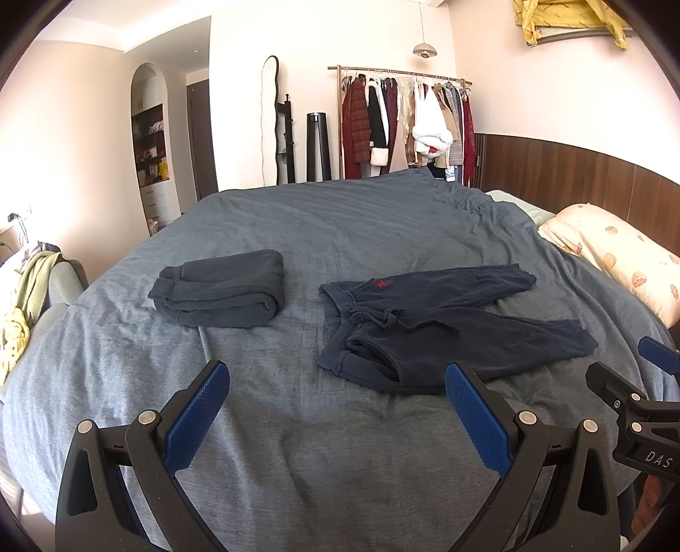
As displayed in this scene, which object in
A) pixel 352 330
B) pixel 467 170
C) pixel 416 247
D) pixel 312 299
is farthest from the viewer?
pixel 467 170

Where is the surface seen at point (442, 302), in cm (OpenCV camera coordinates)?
(18.6, 2.4, 43.8)

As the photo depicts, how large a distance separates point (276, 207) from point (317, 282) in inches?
26.53

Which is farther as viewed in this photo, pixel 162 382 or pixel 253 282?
pixel 253 282

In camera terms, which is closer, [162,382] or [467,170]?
[162,382]

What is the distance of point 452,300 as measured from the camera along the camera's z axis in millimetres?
440

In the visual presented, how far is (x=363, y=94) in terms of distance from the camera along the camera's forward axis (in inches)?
50.99

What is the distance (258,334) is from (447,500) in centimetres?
34.5

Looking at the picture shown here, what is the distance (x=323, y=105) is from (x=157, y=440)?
2053mm

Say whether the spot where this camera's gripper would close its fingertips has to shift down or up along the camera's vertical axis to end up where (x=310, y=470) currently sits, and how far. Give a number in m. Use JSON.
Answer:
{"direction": "down", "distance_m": 0.131}

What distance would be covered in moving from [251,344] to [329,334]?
0.12 meters

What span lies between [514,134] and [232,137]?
1.97 metres

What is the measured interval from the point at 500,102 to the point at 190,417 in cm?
191.9

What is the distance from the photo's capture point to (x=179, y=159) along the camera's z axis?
2593mm

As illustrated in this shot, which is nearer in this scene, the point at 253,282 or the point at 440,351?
the point at 440,351

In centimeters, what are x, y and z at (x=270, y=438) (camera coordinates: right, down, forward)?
(-6.8, 15.1, 22.8)

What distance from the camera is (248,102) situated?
1.51 meters

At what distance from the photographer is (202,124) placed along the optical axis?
8.445ft

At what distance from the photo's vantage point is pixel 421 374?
0.29 m

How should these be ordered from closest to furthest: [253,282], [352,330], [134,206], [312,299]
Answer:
[352,330]
[253,282]
[312,299]
[134,206]

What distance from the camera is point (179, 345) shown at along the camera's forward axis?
37.0cm

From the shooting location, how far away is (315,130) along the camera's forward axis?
5.342 feet

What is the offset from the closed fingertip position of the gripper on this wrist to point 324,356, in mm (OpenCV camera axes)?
(-16, 51, 198)

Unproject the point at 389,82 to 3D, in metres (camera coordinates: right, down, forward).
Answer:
(0.329, -1.322, 1.262)

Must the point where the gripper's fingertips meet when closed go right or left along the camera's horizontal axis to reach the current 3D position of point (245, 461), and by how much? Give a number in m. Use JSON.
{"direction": "left", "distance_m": 0.086}

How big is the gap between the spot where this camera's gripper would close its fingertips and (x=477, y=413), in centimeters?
7.4

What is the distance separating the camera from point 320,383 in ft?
1.01
